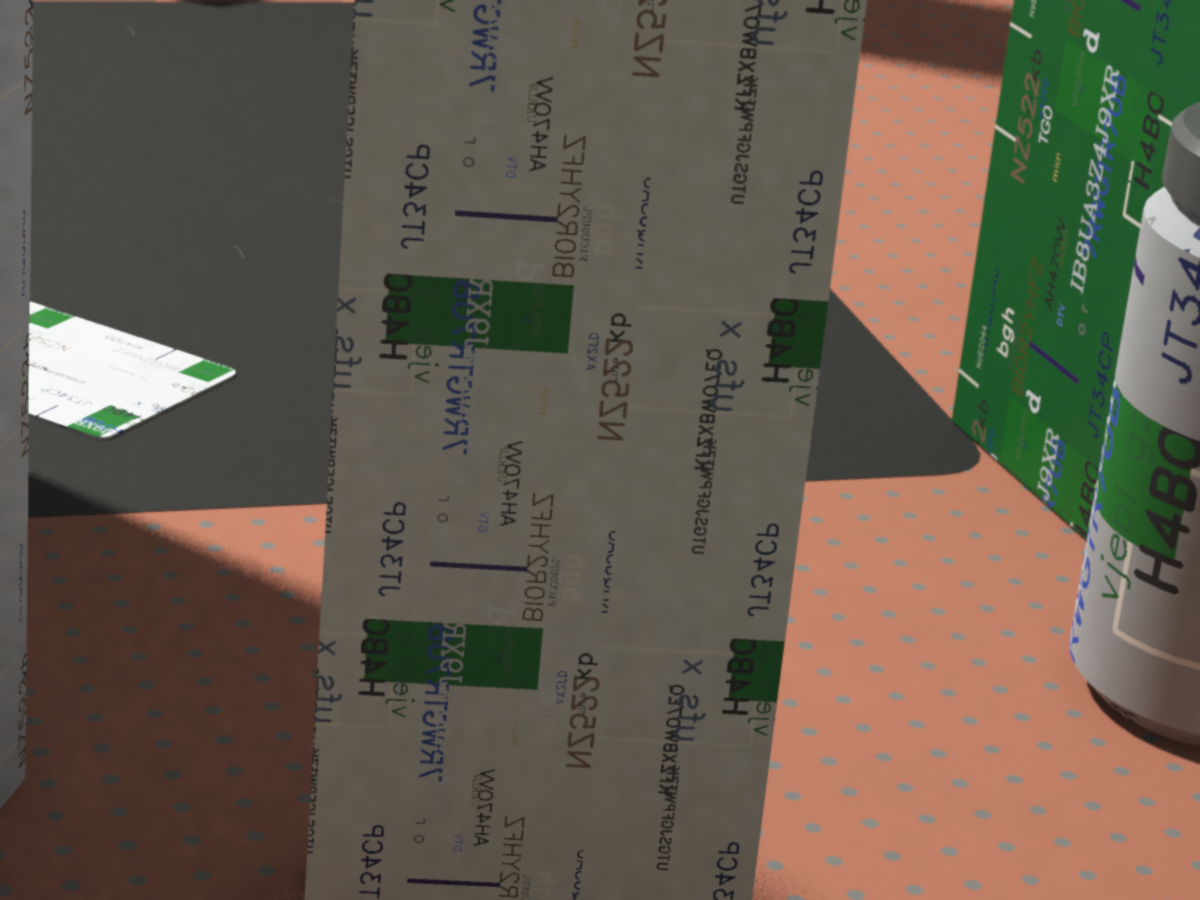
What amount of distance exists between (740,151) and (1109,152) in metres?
0.281

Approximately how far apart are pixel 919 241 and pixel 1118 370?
27.5 centimetres

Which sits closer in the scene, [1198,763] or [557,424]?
[557,424]

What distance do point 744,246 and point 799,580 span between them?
0.257 metres

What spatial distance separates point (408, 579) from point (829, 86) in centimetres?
9.7

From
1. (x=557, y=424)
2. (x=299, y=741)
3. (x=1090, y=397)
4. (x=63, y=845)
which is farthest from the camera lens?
(x=1090, y=397)

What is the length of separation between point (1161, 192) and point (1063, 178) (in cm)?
9.7

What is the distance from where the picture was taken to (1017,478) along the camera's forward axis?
2.429 ft

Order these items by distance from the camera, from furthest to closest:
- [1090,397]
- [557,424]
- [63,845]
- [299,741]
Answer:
1. [1090,397]
2. [299,741]
3. [63,845]
4. [557,424]

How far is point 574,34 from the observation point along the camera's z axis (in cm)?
41.8

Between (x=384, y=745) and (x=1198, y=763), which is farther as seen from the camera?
(x=1198, y=763)

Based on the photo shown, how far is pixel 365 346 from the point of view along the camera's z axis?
1.429ft

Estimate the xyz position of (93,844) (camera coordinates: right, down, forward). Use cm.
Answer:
(-9.3, 7.3, 55.7)

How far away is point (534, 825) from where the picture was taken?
18.53 inches

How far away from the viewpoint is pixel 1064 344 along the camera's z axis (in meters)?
0.714

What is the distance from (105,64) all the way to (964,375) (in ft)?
1.139

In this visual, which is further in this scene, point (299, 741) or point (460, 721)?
point (299, 741)

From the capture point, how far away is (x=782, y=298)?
0.436 meters

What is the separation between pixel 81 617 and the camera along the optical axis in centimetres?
63.6

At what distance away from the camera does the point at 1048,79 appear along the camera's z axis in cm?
71.2

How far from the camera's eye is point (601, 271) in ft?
1.419

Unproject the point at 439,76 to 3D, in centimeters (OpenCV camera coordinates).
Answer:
(-2.2, -5.2, 41.9)

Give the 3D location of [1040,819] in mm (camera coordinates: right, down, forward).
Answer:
(87, 73, 595)
